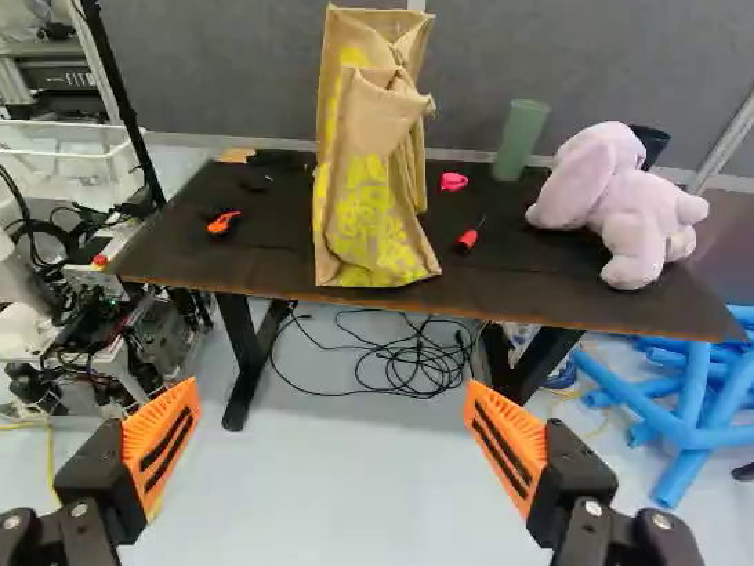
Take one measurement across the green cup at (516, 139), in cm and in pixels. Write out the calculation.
Physical size ≈ 8.4 cm
Edge pixels: (502, 135), (535, 145)
Size in the image = √((535 - 502)² + (145 - 135)²) = 34 px
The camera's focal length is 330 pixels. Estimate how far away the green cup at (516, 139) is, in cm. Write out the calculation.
Distance from the camera = focal length × physical size / size in the image = 330 × 8.4 / 34 = 81.5 cm
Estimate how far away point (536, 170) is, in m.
0.92
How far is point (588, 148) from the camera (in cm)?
55.1
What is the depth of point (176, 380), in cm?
108.7
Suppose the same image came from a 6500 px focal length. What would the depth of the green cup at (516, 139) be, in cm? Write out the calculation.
Distance from the camera = focal length × physical size / size in the image = 6500 × 8.4 / 34 = 1605.9 cm
